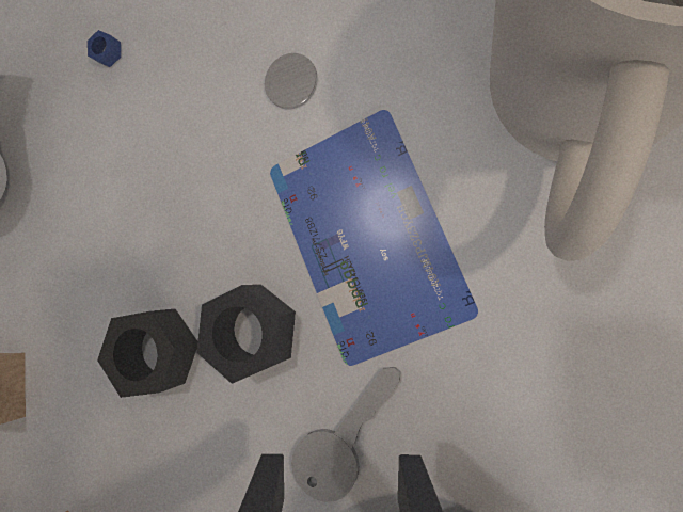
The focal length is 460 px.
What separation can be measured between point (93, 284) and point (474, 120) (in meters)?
0.179

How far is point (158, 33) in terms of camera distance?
20.9cm

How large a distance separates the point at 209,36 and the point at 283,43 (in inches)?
1.40

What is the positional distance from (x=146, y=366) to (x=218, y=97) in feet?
0.395

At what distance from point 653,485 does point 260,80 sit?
204 millimetres

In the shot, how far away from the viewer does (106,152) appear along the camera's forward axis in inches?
8.42

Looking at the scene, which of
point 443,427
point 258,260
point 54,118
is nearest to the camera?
point 443,427

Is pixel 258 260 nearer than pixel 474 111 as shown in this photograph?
No

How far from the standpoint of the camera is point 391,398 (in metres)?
0.172

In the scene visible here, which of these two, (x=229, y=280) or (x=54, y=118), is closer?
(x=229, y=280)

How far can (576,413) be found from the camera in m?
0.155

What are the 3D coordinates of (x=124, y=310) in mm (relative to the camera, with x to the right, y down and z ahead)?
(-97, 25, 207)

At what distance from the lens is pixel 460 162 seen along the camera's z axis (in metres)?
0.170

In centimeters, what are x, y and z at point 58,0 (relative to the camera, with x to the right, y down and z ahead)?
(-13.9, -12.5, 22.6)

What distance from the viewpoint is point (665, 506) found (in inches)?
5.79

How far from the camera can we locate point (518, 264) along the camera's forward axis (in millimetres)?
163

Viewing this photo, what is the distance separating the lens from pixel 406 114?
6.94 inches

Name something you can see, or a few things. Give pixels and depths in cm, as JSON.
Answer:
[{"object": "mug", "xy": [567, 96], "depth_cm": 11.1}, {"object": "key", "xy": [337, 447], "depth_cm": 17.4}, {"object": "card", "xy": [371, 240], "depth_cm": 17.7}, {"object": "nut", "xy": [225, 341], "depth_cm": 18.3}, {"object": "coin", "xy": [290, 81], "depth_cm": 18.8}]
